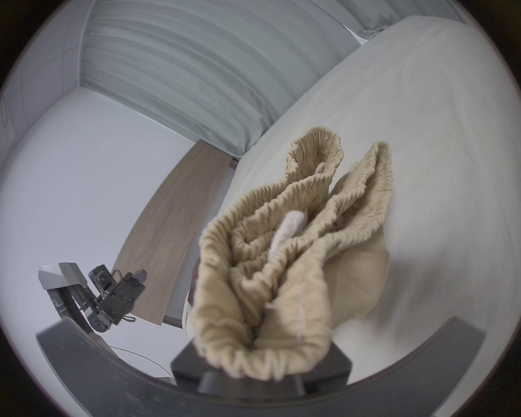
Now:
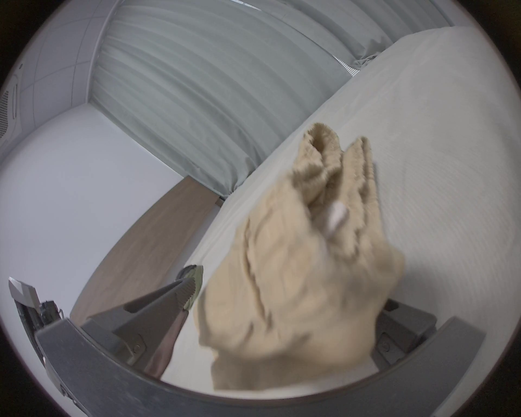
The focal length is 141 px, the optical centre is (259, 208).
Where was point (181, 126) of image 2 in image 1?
[191, 91]
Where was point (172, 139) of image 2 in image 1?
[181, 105]
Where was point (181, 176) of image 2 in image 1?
[192, 141]
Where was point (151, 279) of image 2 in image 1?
[182, 239]
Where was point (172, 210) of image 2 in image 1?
[191, 173]
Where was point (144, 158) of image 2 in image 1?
[153, 128]
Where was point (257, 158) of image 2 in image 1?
[269, 118]
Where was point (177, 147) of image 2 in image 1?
[187, 113]
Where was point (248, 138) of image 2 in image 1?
[261, 99]
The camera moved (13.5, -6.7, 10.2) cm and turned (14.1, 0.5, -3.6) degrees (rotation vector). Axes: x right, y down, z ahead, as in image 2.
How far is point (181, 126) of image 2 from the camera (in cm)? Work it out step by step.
Same point in image 1: (191, 91)
Lens distortion: too large to triangulate
Depth by eye ≈ 99.7 cm
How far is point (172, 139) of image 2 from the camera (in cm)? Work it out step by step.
Same point in image 1: (181, 105)
Lens distortion: too large to triangulate
Depth by eye ≈ 108.0 cm
